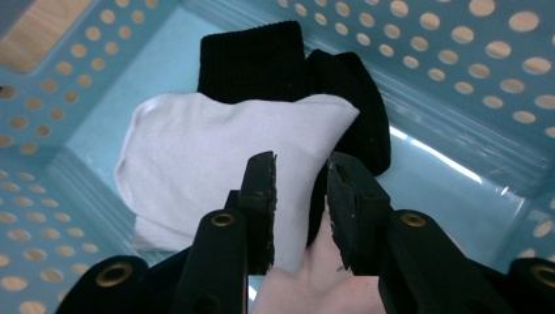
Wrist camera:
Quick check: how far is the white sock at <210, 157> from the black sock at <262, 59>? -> around 7.4 centimetres
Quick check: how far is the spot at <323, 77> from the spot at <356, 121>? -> around 3.1 centimetres
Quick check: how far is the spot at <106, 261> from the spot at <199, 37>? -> around 19.1 centimetres
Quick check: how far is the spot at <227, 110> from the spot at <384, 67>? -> around 9.8 centimetres
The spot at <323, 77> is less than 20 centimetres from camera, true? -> yes
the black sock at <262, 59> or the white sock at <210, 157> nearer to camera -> the white sock
